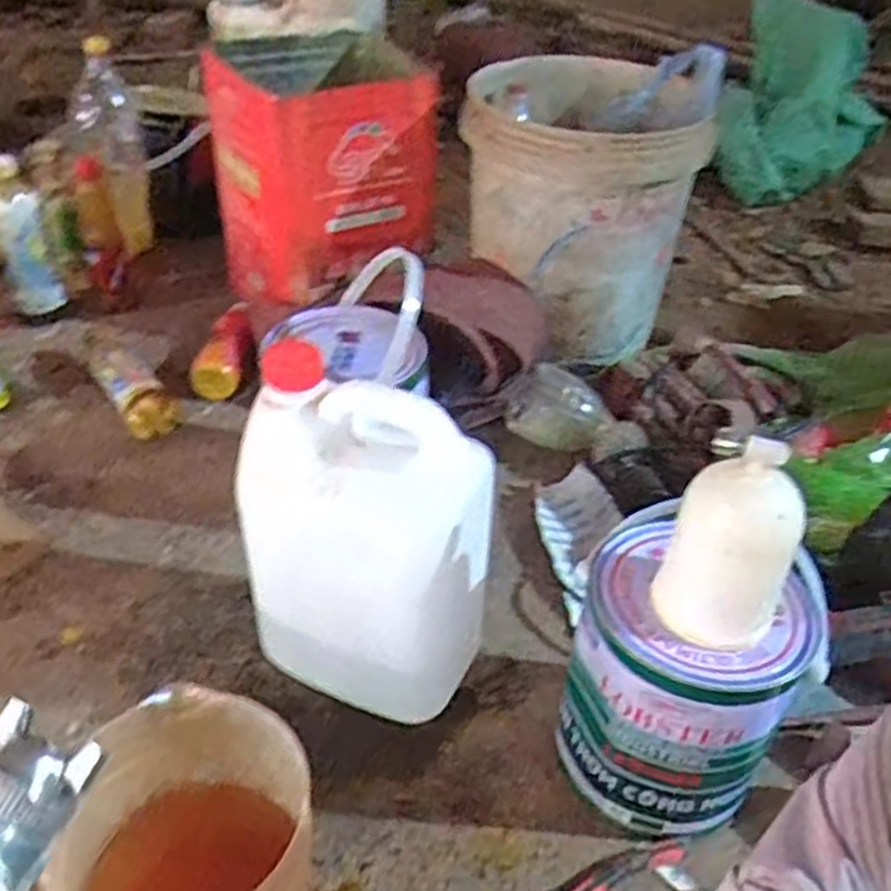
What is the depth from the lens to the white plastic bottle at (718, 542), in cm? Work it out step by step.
Edges: (770, 439), (701, 647)
Real span across the line of sight ≈ 14.3 cm
Span in the image = sqrt((770 - 701)^2 + (647 - 439)^2) = 219 px
Focal length ≈ 850 px
Depth = focal length * real span / span in the image = 850 * 14.3 / 219 = 55.5 cm
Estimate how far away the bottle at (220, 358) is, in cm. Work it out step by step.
Edges: (234, 304), (209, 402)
Real span across the line of sight ≈ 13.4 cm
Span in the image = sqrt((234 - 209)^2 + (402 - 304)^2) = 101 px
Depth = focal length * real span / span in the image = 850 * 13.4 / 101 = 112.8 cm
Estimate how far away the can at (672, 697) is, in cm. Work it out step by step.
Edges: (678, 499), (678, 836)
Real span across the line of sight ≈ 25.9 cm
Span in the image = 836 - 499 = 337 px
Depth = focal length * real span / span in the image = 850 * 25.9 / 337 = 65.3 cm
